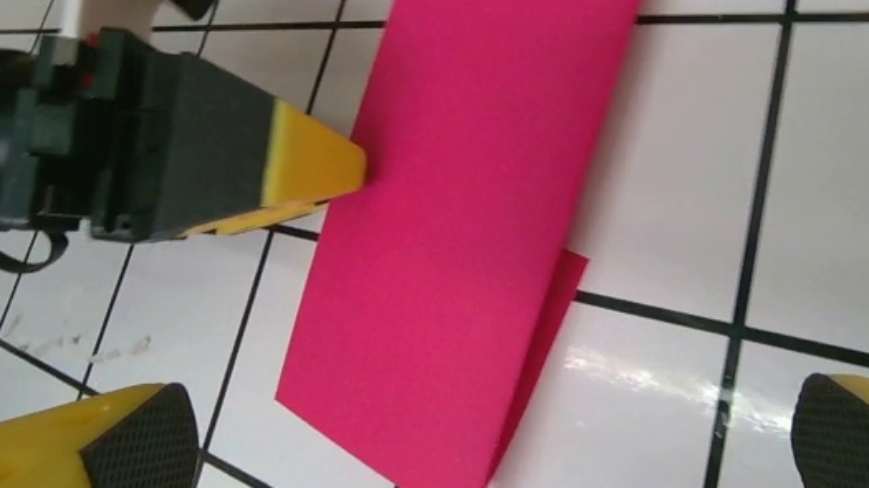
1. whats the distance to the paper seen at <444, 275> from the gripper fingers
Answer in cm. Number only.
13.0
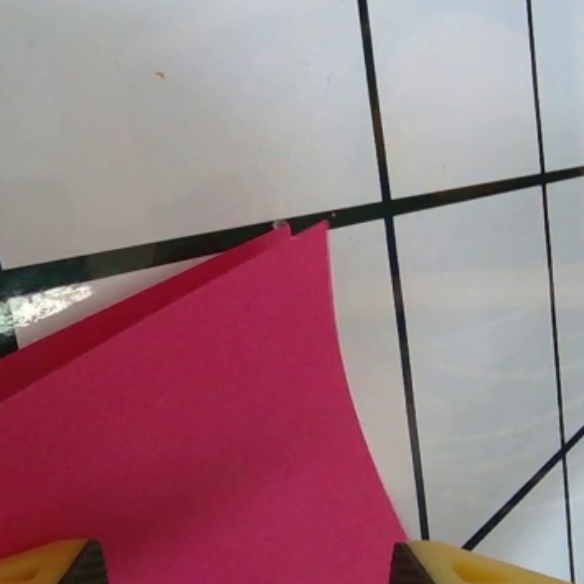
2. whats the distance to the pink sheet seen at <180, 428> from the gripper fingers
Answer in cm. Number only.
2.6
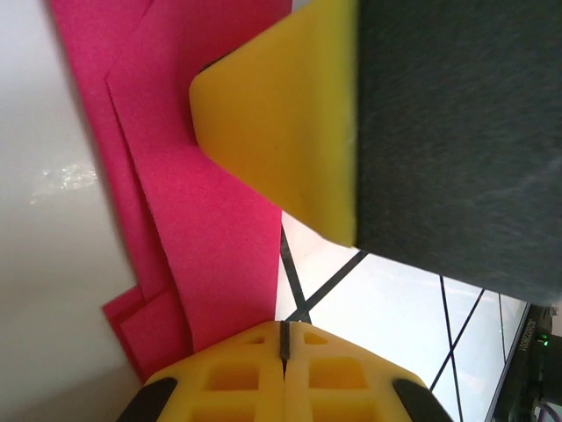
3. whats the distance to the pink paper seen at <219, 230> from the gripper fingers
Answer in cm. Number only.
3.6
